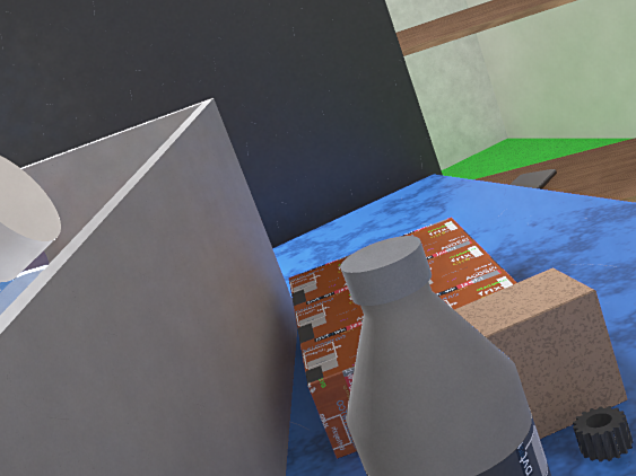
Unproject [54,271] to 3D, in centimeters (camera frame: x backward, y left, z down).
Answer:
(-34.1, 9.9, 1.3)

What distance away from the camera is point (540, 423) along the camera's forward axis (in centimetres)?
52.4

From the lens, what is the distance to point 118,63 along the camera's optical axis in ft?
3.39

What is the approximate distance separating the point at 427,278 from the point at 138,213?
0.656 feet

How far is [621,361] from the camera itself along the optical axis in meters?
0.58

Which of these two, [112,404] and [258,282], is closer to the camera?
[112,404]

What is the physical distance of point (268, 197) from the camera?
1118mm

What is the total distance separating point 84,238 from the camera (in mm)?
384

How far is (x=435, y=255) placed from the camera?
71.6 centimetres

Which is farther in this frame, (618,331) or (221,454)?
(618,331)

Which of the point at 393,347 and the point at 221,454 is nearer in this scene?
the point at 393,347

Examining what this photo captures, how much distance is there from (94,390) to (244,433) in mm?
202

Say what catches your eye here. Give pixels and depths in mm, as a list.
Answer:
- gear (602, 433): 480 mm
- box (552, 345): 515 mm
- bottle (438, 407): 309 mm

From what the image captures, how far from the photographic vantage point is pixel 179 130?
658 mm

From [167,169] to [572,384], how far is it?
0.27 metres

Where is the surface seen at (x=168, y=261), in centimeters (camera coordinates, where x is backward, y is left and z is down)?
(-49.3, 8.1, 1.3)

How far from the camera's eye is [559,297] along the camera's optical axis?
1.706 ft

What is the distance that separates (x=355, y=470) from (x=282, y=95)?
0.63m
